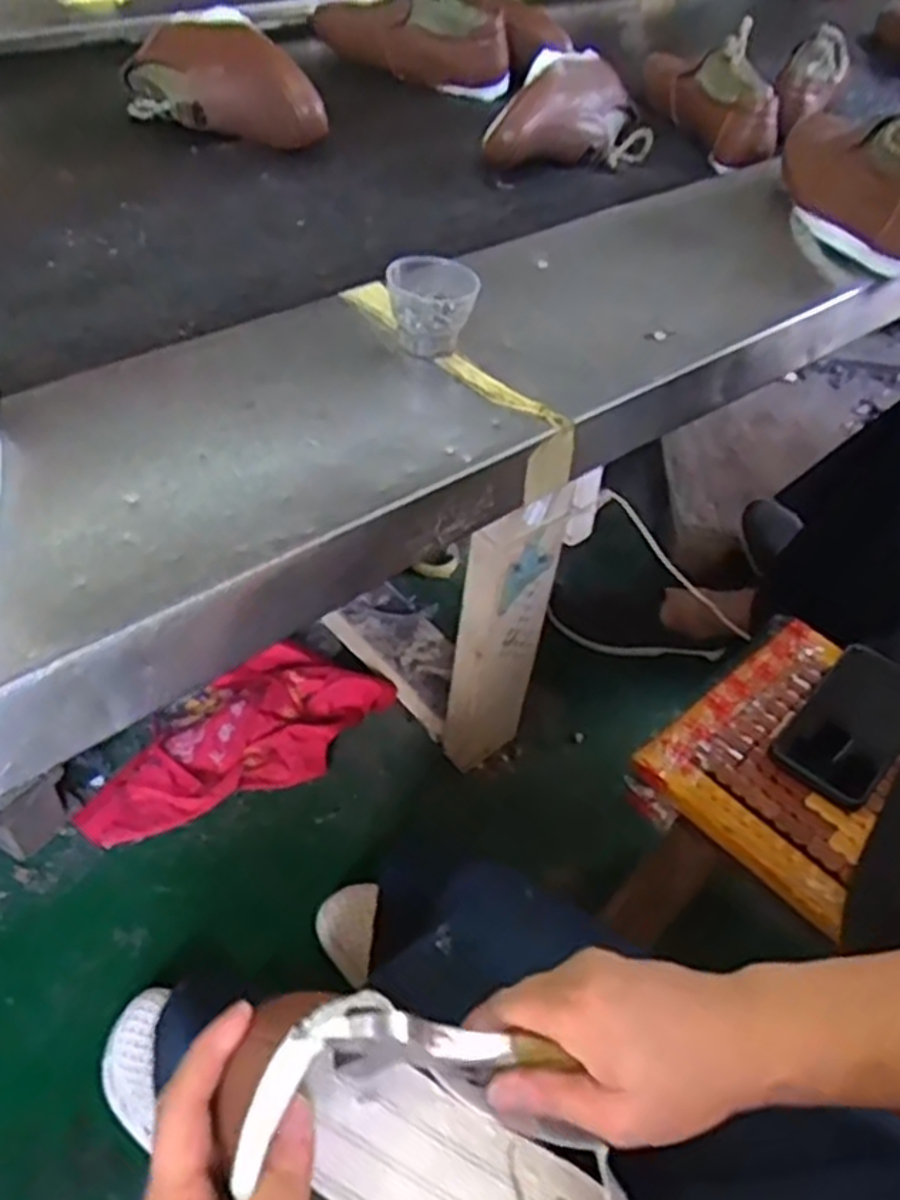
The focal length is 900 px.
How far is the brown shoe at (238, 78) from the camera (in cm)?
96.9
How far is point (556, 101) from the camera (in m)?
0.96
